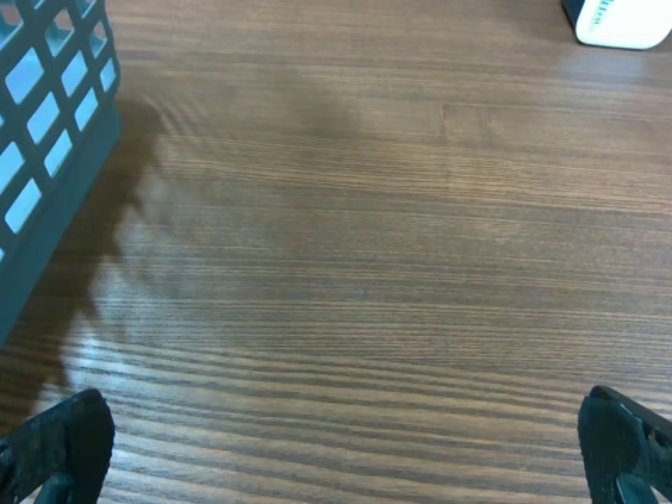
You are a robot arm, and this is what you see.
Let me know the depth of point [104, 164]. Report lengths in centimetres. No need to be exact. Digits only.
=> 31
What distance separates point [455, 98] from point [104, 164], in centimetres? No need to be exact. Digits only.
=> 27
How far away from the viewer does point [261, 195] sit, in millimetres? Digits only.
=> 297
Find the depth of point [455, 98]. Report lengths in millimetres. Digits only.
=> 367
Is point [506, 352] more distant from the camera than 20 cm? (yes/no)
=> Yes
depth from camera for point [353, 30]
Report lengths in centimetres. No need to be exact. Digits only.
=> 42
